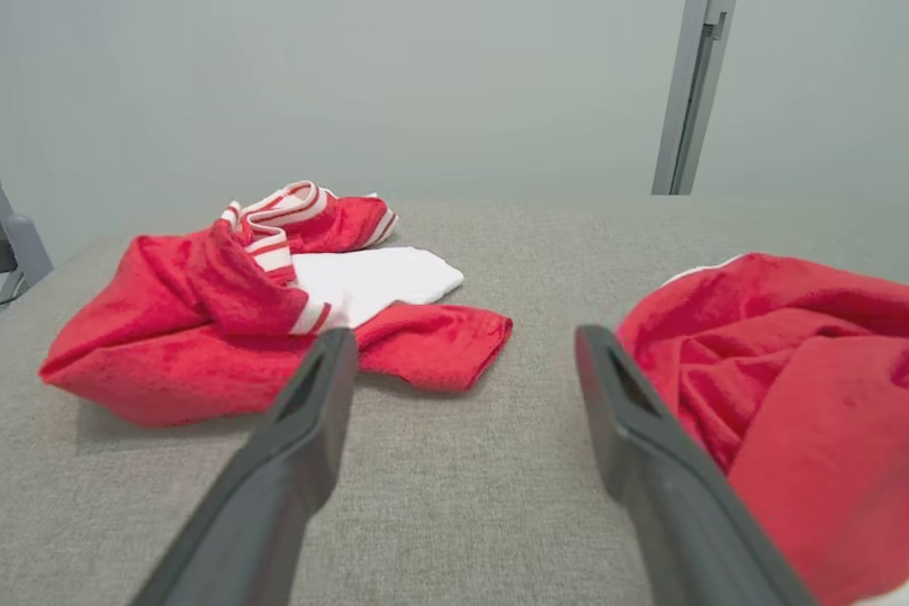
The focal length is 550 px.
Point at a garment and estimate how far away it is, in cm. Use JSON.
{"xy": [182, 346], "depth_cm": 24.5}
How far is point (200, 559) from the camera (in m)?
0.06
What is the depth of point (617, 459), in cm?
8.2
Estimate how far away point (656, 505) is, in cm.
7.2
